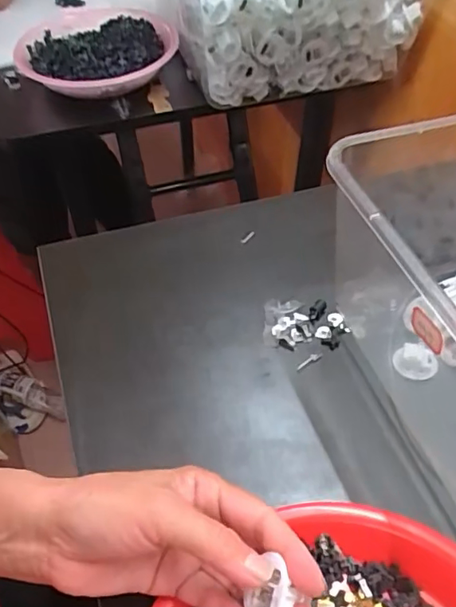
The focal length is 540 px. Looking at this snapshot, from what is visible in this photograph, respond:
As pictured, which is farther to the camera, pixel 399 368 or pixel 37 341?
pixel 37 341

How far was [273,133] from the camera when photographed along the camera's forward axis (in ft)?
3.212

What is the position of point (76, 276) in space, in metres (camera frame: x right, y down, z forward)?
(-0.138, -0.024, 0.490)

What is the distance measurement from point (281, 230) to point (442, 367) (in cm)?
19.9

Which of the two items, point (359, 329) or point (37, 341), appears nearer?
point (359, 329)

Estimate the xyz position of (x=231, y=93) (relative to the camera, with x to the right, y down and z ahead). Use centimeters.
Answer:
(0.4, -24.8, 66.0)

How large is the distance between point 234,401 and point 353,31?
0.474 m

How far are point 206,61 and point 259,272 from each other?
27.1cm

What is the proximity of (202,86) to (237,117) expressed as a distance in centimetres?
13.8

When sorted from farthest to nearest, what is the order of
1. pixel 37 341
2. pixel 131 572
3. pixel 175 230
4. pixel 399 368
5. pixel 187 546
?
pixel 37 341
pixel 175 230
pixel 399 368
pixel 131 572
pixel 187 546

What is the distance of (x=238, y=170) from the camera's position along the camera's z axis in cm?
90.9

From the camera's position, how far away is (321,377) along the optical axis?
417mm

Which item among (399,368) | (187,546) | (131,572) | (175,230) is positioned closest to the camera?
(187,546)

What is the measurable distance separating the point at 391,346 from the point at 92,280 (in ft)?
0.870

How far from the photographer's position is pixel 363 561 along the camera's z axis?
12.40 inches

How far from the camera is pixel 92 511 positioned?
0.810 ft

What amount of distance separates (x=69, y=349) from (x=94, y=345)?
0.020m

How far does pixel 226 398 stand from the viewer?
1.321 feet

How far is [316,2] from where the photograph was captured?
0.596 m

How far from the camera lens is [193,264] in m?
0.508

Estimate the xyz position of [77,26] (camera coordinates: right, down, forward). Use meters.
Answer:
(-0.195, -0.358, 0.727)

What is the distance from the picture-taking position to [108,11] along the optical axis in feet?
2.308

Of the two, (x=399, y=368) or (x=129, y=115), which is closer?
(x=399, y=368)
